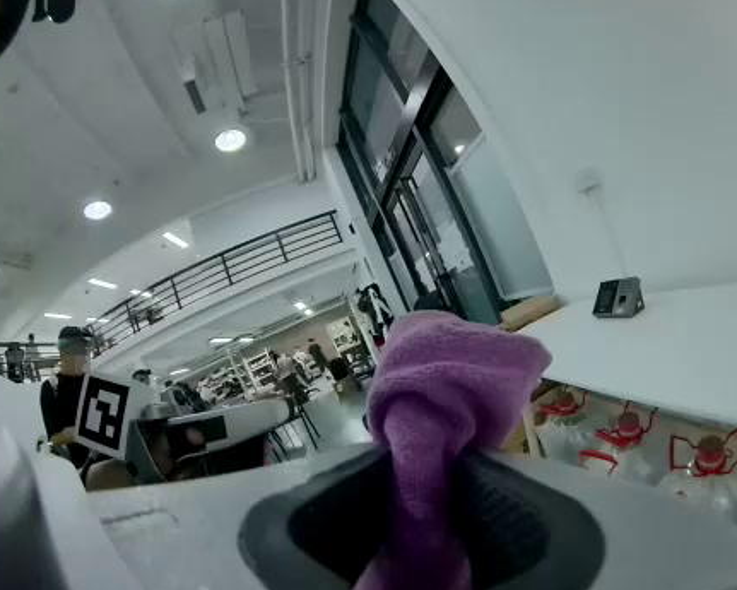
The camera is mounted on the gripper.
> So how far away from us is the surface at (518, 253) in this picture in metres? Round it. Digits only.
1.7
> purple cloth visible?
yes
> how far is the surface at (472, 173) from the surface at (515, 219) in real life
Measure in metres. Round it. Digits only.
0.6
